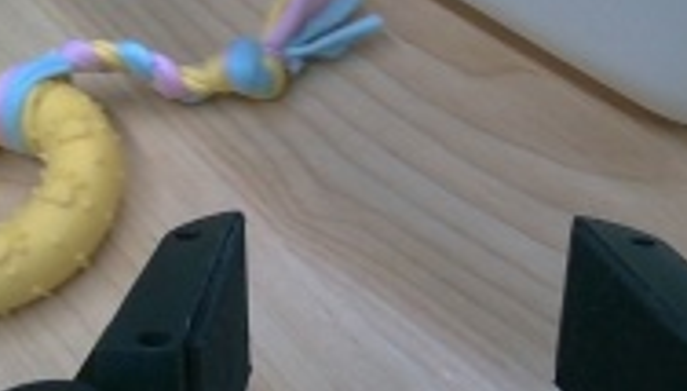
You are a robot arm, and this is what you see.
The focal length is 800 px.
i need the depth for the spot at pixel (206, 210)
Close to 8.0in.
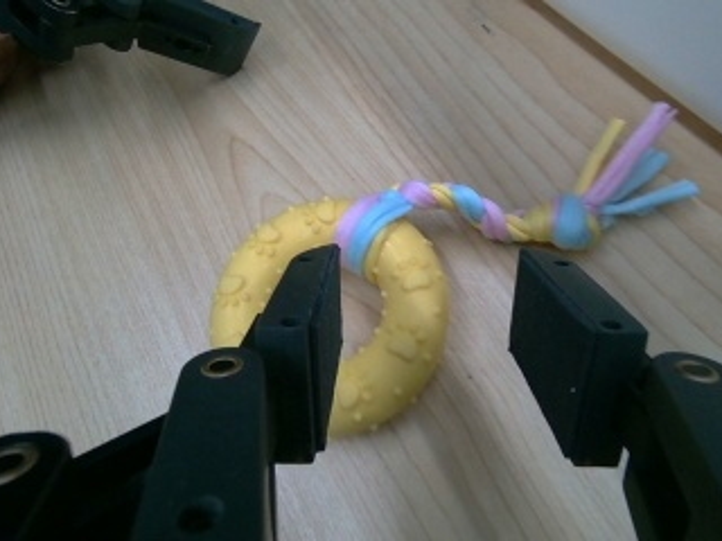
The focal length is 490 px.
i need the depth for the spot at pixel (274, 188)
Close to 6.9in.
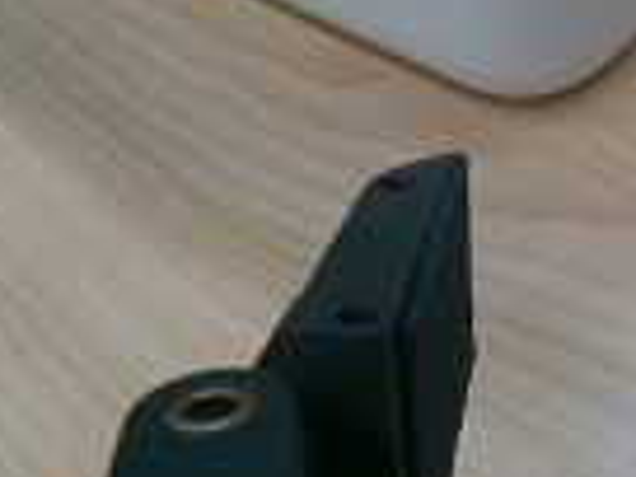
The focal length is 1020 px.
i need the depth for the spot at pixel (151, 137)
Close to 12.5in.
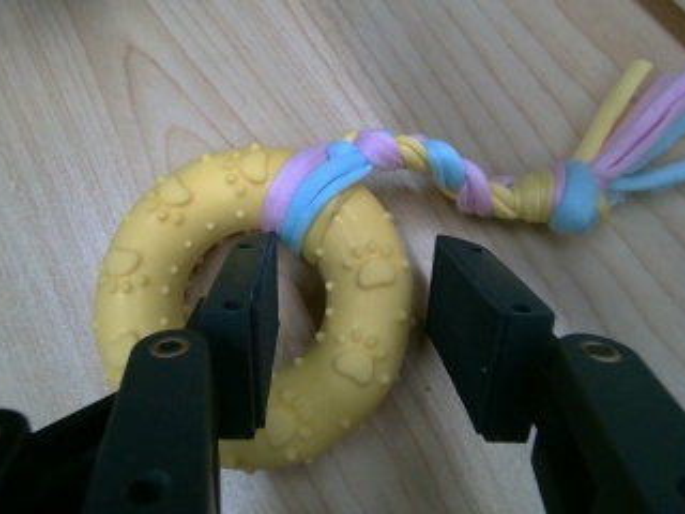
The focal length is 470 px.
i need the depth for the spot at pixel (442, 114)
Close to 4.9in.
